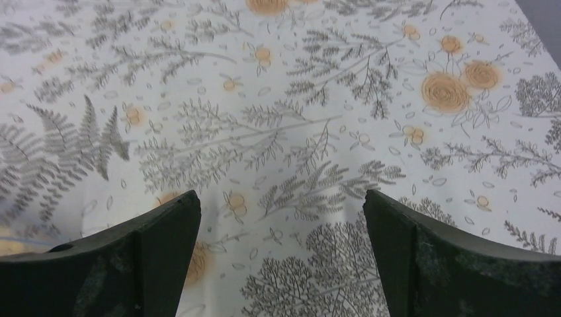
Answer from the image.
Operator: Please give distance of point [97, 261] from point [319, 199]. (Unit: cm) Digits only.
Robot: 14.9
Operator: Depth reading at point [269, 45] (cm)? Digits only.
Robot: 25.0
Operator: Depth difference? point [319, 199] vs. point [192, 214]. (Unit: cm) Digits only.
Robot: 6.3
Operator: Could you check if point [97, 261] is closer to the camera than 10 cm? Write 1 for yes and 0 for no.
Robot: 1
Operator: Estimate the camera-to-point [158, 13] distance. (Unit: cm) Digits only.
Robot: 26.1
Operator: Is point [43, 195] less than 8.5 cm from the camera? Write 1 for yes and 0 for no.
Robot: 0
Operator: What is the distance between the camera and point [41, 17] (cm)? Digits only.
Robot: 25.5
